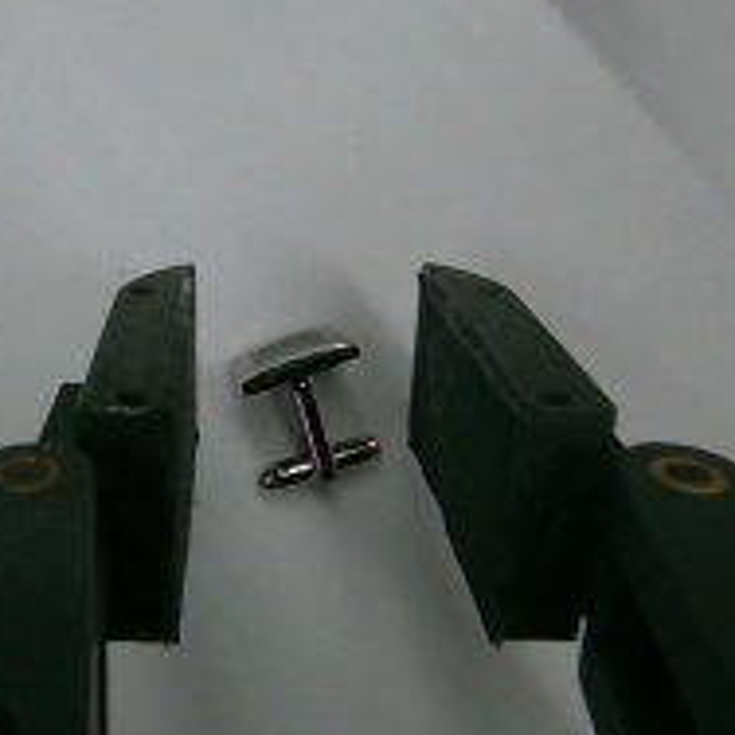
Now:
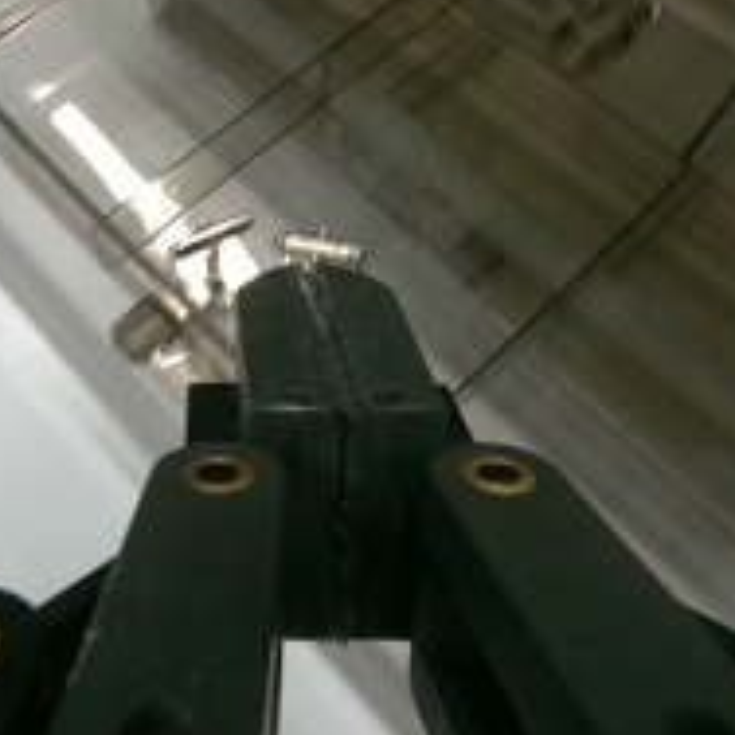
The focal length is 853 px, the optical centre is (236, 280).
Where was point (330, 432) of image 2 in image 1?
on the gripper
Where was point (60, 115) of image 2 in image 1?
out of view
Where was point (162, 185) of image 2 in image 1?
out of view
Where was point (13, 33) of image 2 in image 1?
out of view
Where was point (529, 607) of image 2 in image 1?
on the gripper
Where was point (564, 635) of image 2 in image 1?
on the gripper
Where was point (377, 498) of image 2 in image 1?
on the gripper
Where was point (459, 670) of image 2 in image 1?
on the gripper
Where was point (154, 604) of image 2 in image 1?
on the gripper
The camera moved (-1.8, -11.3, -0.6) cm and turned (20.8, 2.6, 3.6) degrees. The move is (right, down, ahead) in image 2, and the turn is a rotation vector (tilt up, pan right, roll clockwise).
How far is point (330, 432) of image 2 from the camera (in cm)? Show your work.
Match in image 1: it moves with the camera, so can't triangulate
Depth by eye ≈ 7.7 cm
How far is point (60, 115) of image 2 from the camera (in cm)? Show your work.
Match in image 1: out of view, so can't triangulate
Depth by eye ≈ 24.4 cm
